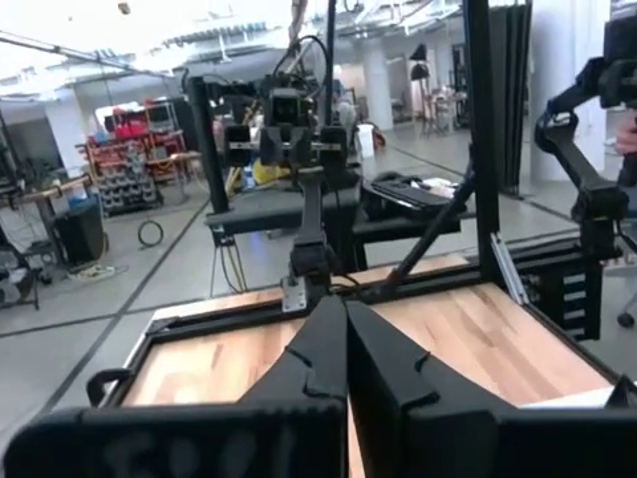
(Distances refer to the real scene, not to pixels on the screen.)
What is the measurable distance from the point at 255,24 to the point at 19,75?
104.81 inches

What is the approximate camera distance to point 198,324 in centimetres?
86.9

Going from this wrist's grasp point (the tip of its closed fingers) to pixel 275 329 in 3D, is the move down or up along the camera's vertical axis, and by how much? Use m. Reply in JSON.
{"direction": "down", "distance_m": 0.145}

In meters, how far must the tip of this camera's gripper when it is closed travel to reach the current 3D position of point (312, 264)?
0.72

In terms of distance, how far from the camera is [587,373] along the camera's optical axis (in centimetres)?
51.6

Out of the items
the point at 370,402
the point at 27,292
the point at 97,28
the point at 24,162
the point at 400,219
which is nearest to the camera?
the point at 370,402

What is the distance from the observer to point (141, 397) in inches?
27.27

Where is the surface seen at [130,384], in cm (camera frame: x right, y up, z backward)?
(-32.4, -25.1, -72.9)

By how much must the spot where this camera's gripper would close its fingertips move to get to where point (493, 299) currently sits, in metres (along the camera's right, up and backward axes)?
(0.275, -0.078, -0.590)

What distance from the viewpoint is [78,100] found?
4881mm

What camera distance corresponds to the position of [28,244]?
418.9 centimetres

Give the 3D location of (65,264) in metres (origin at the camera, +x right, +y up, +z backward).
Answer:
(-2.584, -0.265, -4.314)

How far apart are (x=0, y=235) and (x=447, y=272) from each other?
4377mm

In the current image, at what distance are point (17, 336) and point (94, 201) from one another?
6.000 feet

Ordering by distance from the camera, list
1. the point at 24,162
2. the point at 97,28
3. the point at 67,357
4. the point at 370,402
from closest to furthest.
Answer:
the point at 370,402 → the point at 67,357 → the point at 24,162 → the point at 97,28

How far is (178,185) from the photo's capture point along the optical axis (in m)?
5.38

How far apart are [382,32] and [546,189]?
239.3 centimetres

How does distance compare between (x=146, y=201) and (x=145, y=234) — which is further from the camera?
(x=146, y=201)

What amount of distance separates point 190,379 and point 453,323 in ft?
1.43

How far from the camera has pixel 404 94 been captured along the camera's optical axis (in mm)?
4941

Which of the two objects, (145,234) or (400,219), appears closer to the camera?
(400,219)

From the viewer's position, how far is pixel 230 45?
4989 mm

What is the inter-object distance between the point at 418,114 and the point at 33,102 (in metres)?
4.34

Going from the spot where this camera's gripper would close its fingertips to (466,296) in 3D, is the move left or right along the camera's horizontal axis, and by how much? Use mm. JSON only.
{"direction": "right", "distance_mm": 240}

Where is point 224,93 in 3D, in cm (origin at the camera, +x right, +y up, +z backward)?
(-24.7, 38.3, -113.2)

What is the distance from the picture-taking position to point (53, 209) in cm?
438.4

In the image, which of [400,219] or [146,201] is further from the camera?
[146,201]
